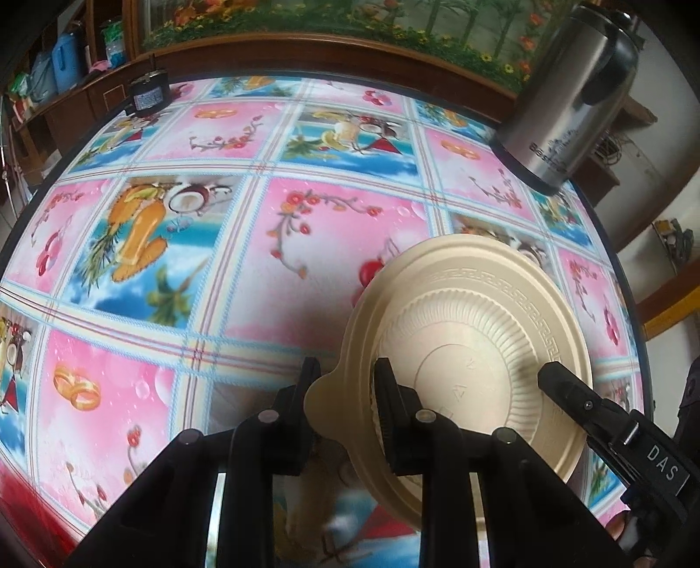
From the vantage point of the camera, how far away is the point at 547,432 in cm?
10.1

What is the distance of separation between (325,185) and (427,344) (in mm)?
135

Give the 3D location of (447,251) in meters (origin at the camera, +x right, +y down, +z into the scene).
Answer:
(0.047, -0.021, 0.119)

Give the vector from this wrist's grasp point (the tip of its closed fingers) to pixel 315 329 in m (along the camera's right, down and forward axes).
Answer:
(-0.016, -0.017, 0.009)

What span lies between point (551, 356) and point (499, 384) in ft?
0.12

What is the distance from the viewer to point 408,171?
218 mm

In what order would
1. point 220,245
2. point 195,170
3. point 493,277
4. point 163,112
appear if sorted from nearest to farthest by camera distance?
point 493,277 → point 220,245 → point 195,170 → point 163,112

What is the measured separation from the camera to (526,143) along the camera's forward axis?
0.778ft

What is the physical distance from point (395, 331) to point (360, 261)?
53 millimetres

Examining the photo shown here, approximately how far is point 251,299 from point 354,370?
0.08 metres

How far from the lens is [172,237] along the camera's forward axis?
149 mm

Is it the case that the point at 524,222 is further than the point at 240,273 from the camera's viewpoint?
Yes

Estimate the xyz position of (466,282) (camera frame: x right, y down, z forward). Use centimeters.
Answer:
(6.4, -0.7, 13.5)

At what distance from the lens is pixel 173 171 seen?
0.577ft

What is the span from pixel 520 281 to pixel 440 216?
3.64 inches

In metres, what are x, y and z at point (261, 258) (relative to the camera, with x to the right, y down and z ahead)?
(-0.051, -0.022, 0.154)

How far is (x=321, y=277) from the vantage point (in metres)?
0.15

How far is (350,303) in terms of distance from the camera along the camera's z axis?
0.15 m

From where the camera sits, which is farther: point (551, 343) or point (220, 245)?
point (220, 245)

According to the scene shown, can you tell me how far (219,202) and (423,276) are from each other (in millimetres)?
145

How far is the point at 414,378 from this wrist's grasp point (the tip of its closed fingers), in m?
0.04

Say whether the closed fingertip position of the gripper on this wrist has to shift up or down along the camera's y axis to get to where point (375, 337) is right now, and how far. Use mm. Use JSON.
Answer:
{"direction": "up", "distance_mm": 19}

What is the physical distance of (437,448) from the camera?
6.1 cm

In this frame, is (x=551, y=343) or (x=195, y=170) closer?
(x=551, y=343)

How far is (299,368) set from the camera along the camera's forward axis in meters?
0.13

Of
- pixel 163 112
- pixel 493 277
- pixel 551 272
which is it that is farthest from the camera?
pixel 163 112

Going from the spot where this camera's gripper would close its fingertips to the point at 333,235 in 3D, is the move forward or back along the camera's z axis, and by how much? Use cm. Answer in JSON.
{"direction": "forward", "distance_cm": 3.9}
